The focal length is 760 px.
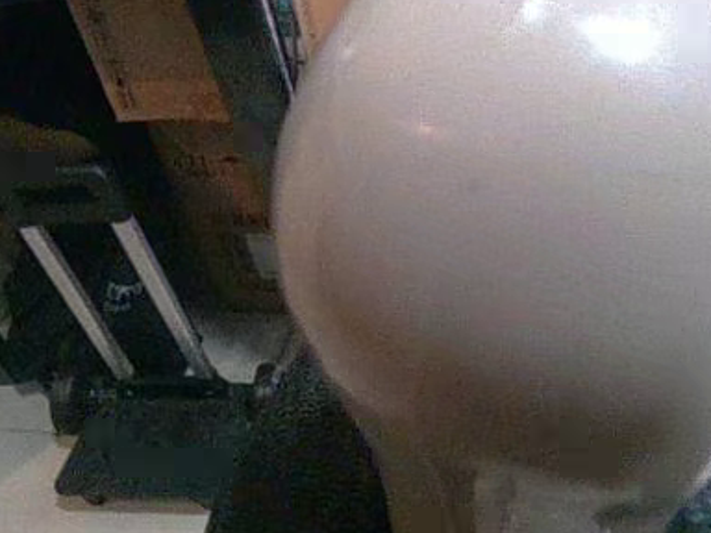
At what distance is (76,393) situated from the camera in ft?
3.496

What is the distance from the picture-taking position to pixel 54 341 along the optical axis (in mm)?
1123

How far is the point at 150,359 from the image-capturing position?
3.429 feet

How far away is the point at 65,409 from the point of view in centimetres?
106.8

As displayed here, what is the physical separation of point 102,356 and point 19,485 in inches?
8.83

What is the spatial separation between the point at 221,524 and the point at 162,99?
2.888 feet

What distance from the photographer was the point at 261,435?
0.226 ft

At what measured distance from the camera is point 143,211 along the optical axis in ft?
3.276

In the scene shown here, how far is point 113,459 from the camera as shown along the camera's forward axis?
0.997 metres

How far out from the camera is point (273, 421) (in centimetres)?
6.9

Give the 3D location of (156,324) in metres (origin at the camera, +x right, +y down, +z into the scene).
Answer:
(-0.258, 0.076, 1.026)

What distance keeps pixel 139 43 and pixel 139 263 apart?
243 mm

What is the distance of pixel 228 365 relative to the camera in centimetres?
113.4

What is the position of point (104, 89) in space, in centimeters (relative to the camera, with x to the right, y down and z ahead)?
(-29.1, -20.7, 91.0)

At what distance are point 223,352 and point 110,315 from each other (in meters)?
0.194

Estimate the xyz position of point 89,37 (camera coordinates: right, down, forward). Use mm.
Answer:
(-292, -253, 857)

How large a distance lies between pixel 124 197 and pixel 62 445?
455mm
